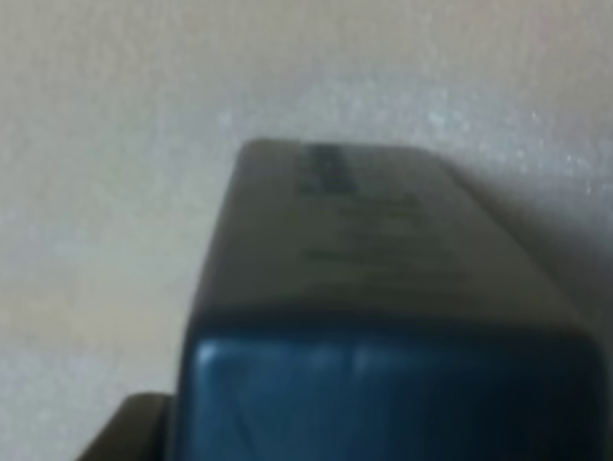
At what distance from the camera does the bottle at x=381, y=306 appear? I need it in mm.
around 84 millimeters
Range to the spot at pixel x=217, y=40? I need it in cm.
around 17.3 centimeters
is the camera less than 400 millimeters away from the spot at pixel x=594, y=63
yes
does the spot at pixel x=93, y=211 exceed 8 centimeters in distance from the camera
yes
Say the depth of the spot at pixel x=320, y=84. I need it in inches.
around 6.9 inches
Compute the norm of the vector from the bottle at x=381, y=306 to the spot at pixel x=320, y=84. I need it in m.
around 0.096 meters
